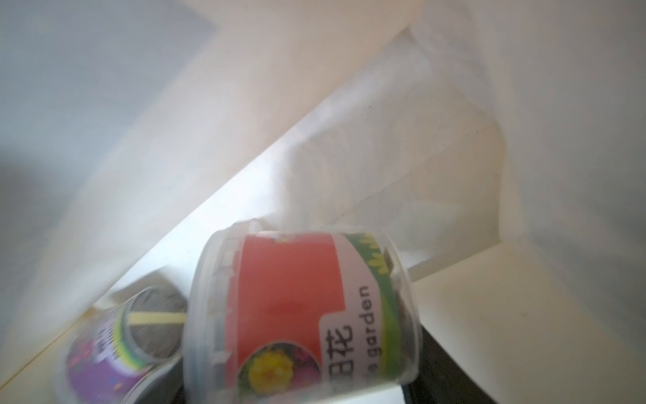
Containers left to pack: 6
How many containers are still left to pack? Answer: 6 containers
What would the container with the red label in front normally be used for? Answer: It is normally used to hold and store small contents.
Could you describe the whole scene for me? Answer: A clear container with a red, white and green label is close to the camera, with dark gripper parts just visible beside it. A purple-labelled container sits at the lower left. Pale, whitish surfaces surround them, and the picture is rather blurry.
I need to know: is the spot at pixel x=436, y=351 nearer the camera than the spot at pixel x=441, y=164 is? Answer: Yes
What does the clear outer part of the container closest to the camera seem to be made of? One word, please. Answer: Plastic
